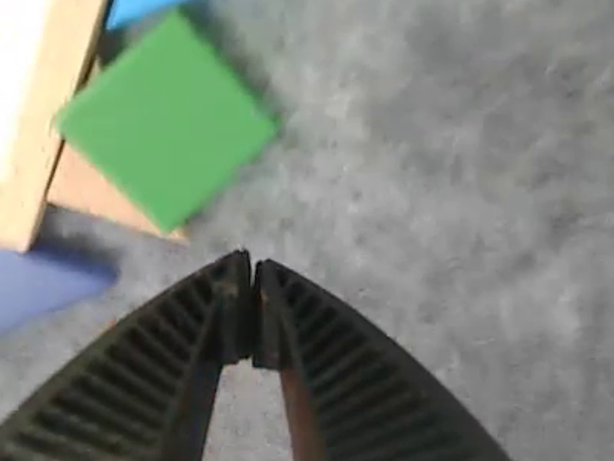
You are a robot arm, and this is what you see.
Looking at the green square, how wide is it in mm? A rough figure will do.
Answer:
37
